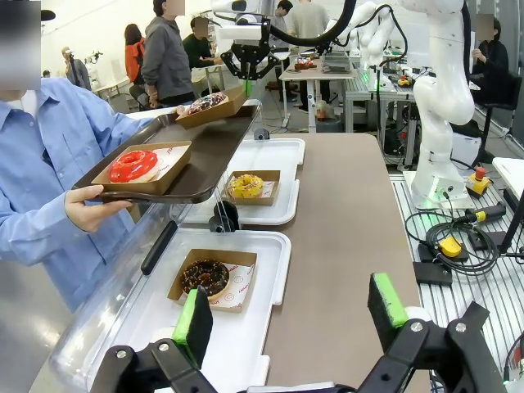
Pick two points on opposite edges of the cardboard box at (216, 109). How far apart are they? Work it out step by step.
Real span: about 14.9 cm
Edge pixels: (185, 127), (244, 94)
Span in the image = sqrt((244 - 185)^2 + (127 - 94)^2) = 68 px
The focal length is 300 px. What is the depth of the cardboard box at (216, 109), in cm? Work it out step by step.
Distance from the camera = focal length * real span / span in the image = 300 * 14.9 / 68 = 65.7 cm
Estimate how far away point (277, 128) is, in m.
4.061
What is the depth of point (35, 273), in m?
1.842
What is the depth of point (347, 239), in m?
0.617
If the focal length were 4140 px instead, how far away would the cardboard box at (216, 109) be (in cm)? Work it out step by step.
Distance from the camera = focal length * real span / span in the image = 4140 * 14.9 / 68 = 907.1 cm
